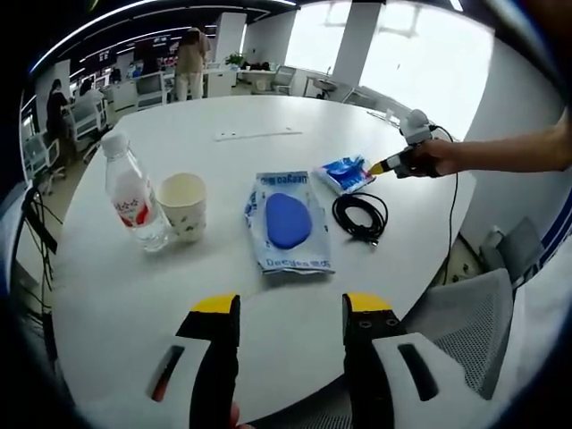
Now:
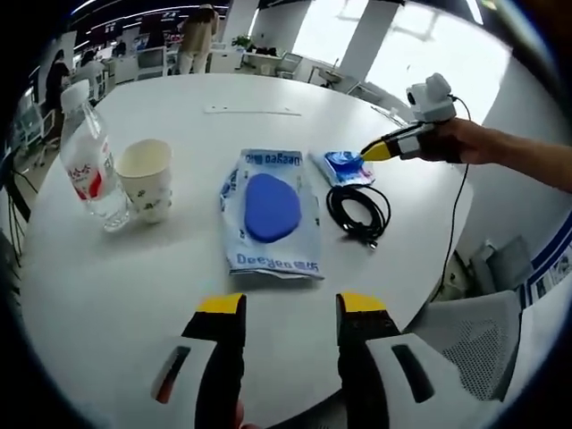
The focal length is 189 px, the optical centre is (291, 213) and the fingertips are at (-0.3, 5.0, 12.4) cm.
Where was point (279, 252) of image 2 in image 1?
[298, 254]
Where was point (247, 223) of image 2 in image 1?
[270, 235]
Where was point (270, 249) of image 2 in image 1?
[291, 253]
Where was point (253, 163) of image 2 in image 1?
[268, 184]
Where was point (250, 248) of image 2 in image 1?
[275, 254]
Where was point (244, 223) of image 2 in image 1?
[268, 235]
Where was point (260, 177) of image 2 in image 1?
[276, 196]
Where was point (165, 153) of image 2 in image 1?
[201, 185]
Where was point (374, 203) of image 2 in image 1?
[373, 207]
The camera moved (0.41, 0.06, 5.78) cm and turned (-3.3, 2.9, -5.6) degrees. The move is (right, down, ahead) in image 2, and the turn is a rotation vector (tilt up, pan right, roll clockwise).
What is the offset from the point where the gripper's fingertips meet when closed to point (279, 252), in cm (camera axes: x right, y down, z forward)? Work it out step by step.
Same point in image 1: (298, 254)
Lens distortion: small
Corrected for the turn = (298, 254) rotated by (3.3, -2.9, 5.6) degrees = (285, 243)
Shift in y = 243 − 252 = -9 px, too small to triangulate
Depth by eye ≈ 20.8 cm
Right of the camera = (x − centre x) × depth / focal length = (279 − 291) × 20.8 / 189 = -1.3 cm
Down from the camera = (y − centre y) × depth / focal length = (252 − 213) × 20.8 / 189 = 4.3 cm
Offset = (right, down, depth) − fingertips = (-1.3, 4.3, 20.8) − (-0.3, 5.0, 12.4) = (-1.0, -0.7, 8.4) cm
Between the fingers? no
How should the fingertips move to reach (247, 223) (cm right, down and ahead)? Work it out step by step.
Same point in image 1: (270, 235)
Lens distortion: small
Corrected for the turn = (270, 235) rotated by (3.3, -2.9, 5.6) degrees = (259, 222)
Shift in x = 259 − 247 = 12 px
Pixels from centre = 259 − 291 = -32 px
Depth = (focal length × move right − pixels from centre × move ahead) / shift = (189 × 0.41 − (-32) × 5.78) / 12 = (77.49 − (-184.96)) / 12 = 262.45 / 12 = 21.9 cm
Right of the camera = (x − centre x) × depth / focal length = (247 − 291) × 21.9 / 189 = -5.1 cm
Down from the camera = (y − centre y) × depth / focal length = (223 − 213) × 21.9 / 189 = 1.2 cm
Offset = (right, down, depth) − fingertips = (-5.1, 1.2, 21.9) − (-0.3, 5.0, 12.4) = (-4.8, -3.8, 9.5) cm
Between the fingers? no
